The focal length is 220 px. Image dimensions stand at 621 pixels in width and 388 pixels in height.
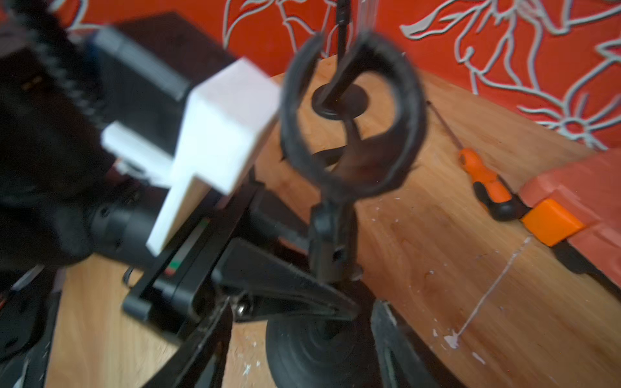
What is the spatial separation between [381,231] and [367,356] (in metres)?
0.13

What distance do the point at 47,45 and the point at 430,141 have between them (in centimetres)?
41.3

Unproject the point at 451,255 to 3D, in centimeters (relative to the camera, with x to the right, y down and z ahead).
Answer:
(16.6, 6.9, 24.5)

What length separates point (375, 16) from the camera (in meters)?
0.61

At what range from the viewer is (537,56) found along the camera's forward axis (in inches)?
14.25

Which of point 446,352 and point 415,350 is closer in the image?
point 415,350

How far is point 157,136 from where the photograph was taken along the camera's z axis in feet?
0.23

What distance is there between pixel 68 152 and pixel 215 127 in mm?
101

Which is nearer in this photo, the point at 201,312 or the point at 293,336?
the point at 201,312

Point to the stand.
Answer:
[327, 242]

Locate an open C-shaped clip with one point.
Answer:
(408, 111)

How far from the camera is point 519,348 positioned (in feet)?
0.63

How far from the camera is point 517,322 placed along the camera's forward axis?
202 mm

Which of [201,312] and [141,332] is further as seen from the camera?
[141,332]

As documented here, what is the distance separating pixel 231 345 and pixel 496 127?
1.576 ft

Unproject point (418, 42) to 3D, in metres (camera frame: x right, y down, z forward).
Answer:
(0.279, -0.334, 0.528)

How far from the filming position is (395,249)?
0.25m

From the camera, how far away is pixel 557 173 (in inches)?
9.10

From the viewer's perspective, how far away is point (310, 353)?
183 mm
